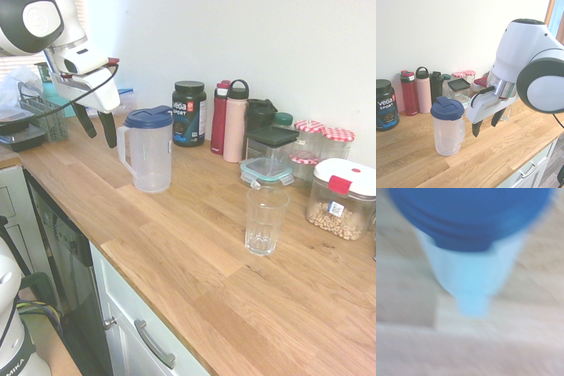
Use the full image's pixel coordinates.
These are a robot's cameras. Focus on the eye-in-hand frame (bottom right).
1. Has the spot at (379,260) got more than 60 centimetres of space between it and the camera?
(A) No (B) Yes
A
2. Has the spot at (512,269) got more than 80 centimetres of space between it and the camera?
(A) Yes (B) No
B
3. Has the spot at (504,322) got more than 65 centimetres of space between it and the camera?
(A) No (B) Yes
A
4. Has the spot at (525,237) got more than 58 centimetres of space between it and the camera?
(A) No (B) Yes
A
5. Has the spot at (508,281) got more than 70 centimetres of space between it and the camera?
(A) Yes (B) No
B
6. Has the spot at (535,300) got more than 20 centimetres of space between it and the camera?
(A) No (B) Yes
B
7. Tell me how far into the scene the spot at (531,249) sits, measured from the camera.
(A) 88.6 centimetres (B) 37.7 centimetres (C) 135.7 centimetres (D) 57.8 centimetres
B
8. The spot at (531,249) and the spot at (504,322): distance?
(A) 12.4 centimetres (B) 5.3 centimetres (C) 3.5 centimetres (D) 8.1 centimetres
A
